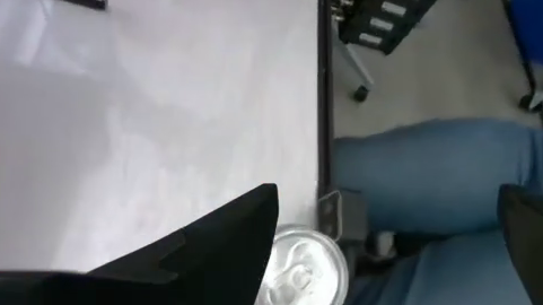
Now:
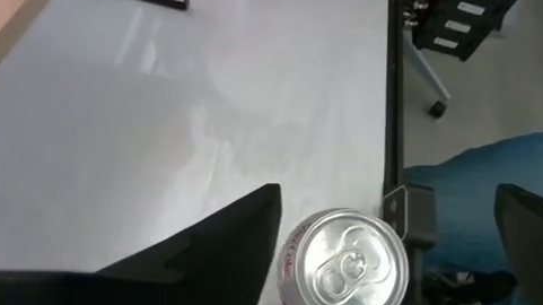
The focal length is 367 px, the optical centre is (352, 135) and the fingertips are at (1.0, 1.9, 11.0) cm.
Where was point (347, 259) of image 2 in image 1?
[295, 272]
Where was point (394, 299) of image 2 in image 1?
[336, 302]
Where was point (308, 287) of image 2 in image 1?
[264, 299]
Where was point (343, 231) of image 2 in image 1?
[291, 247]
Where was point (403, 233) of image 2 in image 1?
[338, 234]
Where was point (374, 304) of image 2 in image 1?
out of view
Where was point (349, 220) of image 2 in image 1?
[296, 237]
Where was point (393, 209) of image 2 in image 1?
[328, 212]
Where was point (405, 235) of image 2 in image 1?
[340, 236]
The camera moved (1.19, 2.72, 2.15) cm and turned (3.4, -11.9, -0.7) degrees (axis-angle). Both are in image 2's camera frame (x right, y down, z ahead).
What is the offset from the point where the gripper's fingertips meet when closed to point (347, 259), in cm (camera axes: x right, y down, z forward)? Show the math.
Same point in image 1: (295, 272)
Lens distortion: small
Corrected for the turn = (295, 272) rotated by (-3.4, 11.9, 0.7) degrees = (369, 296)
Shift in y = 296 - 259 = 37 px
Pixels from centre = 296 - 135 = 161 px
Depth = (focal length * move down - pixels from centre * move ahead) / shift = (367 * 2.72 - 161 * 2.15) / 37 = (998.24 - 346.15) / 37 = 652.09 / 37 = 17.6 cm
Right of the camera = (x - centre x) * depth / focal length = (347 - 352) * 17.6 / 367 = -0.2 cm
Down from the camera = (y - centre y) * depth / focal length = (259 - 135) * 17.6 / 367 = 5.9 cm
Offset = (right, down, depth) - fingertips = (-0.2, 5.9, 17.6) - (1.0, 1.9, 11.0) = (-1.2, 4.0, 6.6) cm
If I closed now, would that point be between the fingertips? no
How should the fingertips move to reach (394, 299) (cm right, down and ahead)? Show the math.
Same point in image 1: (336, 302)
Lens distortion: small
Corrected for the turn = (336, 302) rotated by (-3.4, 11.9, 0.7) degrees = (411, 332)
Shift in y = 332 - 299 = 33 px
Pixels from centre = 332 - 135 = 197 px
Depth = (focal length * move down - pixels from centre * move ahead) / shift = (367 * 2.72 - 197 * 2.15) / 33 = (998.24 - 423.55) / 33 = 574.69 / 33 = 17.4 cm
Right of the camera = (x - centre x) * depth / focal length = (394 - 352) * 17.4 / 367 = 2.0 cm
Down from the camera = (y - centre y) * depth / focal length = (299 - 135) * 17.4 / 367 = 7.8 cm
Offset = (right, down, depth) - fingertips = (2.0, 7.8, 17.4) - (1.0, 1.9, 11.0) = (1.0, 5.9, 6.4) cm
If I closed now, would that point be between the fingertips? no
